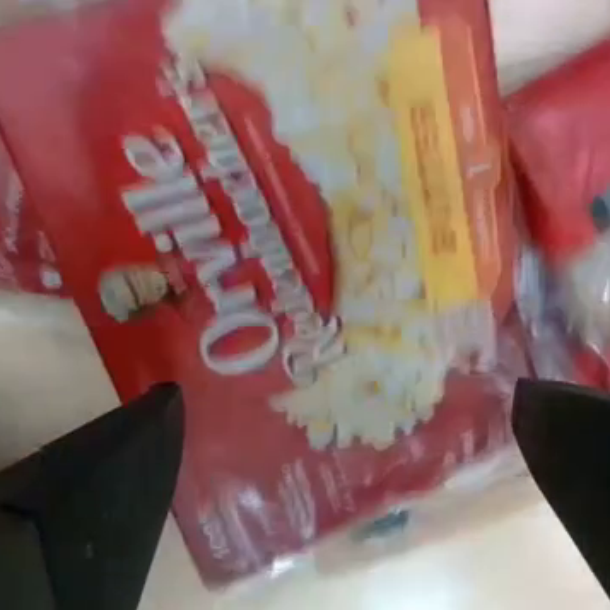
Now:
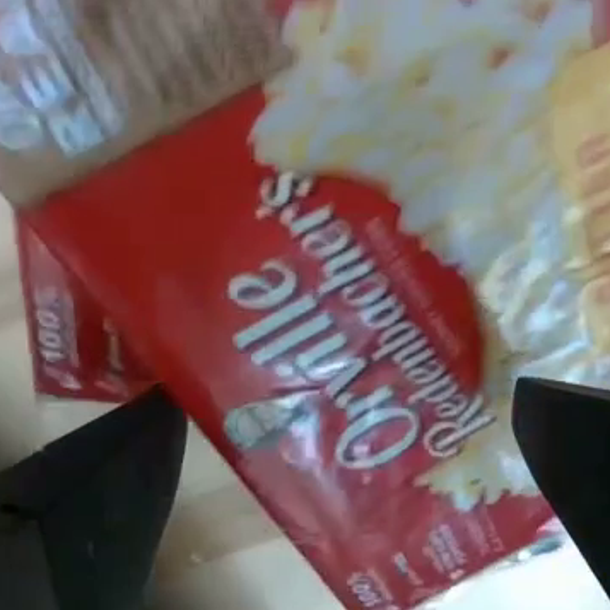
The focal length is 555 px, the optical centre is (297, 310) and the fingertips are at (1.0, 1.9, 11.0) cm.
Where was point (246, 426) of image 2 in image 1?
[122, 294]
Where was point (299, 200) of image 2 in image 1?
[195, 89]
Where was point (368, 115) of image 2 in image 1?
[253, 31]
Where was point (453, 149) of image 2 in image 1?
[316, 81]
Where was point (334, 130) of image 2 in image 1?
[226, 35]
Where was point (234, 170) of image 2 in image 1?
[146, 45]
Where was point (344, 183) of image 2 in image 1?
[230, 83]
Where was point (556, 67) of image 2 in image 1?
[392, 38]
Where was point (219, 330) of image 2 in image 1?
[112, 184]
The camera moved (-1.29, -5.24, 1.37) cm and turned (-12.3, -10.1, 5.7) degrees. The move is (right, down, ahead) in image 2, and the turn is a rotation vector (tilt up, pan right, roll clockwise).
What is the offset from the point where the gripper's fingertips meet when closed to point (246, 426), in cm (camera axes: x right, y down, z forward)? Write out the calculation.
In image 1: (122, 294)
Lens distortion: small
With the camera's turn undone = (122, 294) rotated by (12.3, 10.1, -5.7) degrees = (215, 188)
Shift in y = 188 - 426 = -238 px
Pixels from centre = 188 - 310 = -122 px
Depth = (focal length × move down - pixels from centre × move ahead) / shift = (555 × (-5.24) - (-122) × 1.37) / (-238) = (-2908.2 - (-167.14)) / (-238) = -2741.06 / (-238) = 11.5 cm
Right of the camera = (x - centre x) × depth / focal length = (246 - 297) × 11.5 / 555 = -1.1 cm
Down from the camera = (y - centre y) × depth / focal length = (426 - 310) × 11.5 / 555 = 2.4 cm
From the fingertips = (right, down, depth) - fingertips = (-1.1, 2.4, 11.5) - (1.0, 1.9, 11.0) = (-2.1, 0.5, 0.5) cm
Would closing now pinch that exact spot? maybe
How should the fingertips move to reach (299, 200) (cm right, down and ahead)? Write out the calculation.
In image 1: (195, 89)
Lens distortion: small
With the camera's turn undone = (195, 89) rotated by (12.3, 10.1, -5.7) degrees = (259, -50)
Shift in y = -50 - 200 = -250 px
Pixels from centre = -50 - 310 = -360 px
Depth = (focal length × move down - pixels from centre × move ahead) / shift = (555 × (-5.24) - (-360) × 1.37) / (-250) = (-2908.2 - (-493.2)) / (-250) = -2415 / (-250) = 9.7 cm
Right of the camera = (x - centre x) × depth / focal length = (299 - 297) × 9.7 / 555 = 0.0 cm
Down from the camera = (y - centre y) × depth / focal length = (200 - 310) × 9.7 / 555 = -1.9 cm
From the fingertips = (right, down, depth) - fingertips = (0.0, -1.9, 9.7) - (1.0, 1.9, 11.0) = (-1.0, -3.8, -1.3) cm
Would closing now pinch that exact spot? no
